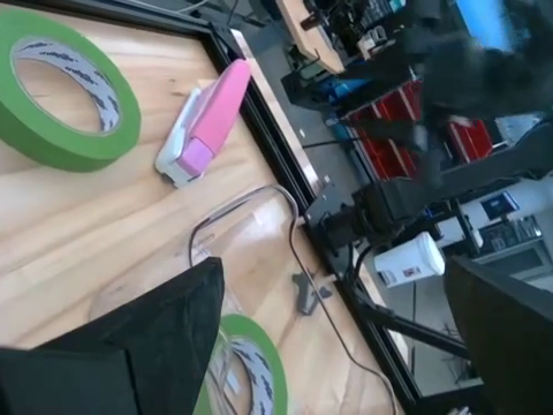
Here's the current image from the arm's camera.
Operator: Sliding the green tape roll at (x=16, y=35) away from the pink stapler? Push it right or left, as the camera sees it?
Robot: left
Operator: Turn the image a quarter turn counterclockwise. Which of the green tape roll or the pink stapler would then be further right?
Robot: the pink stapler
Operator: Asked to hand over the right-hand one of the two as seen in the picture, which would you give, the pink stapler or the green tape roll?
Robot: the pink stapler
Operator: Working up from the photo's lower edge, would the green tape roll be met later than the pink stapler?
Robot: yes
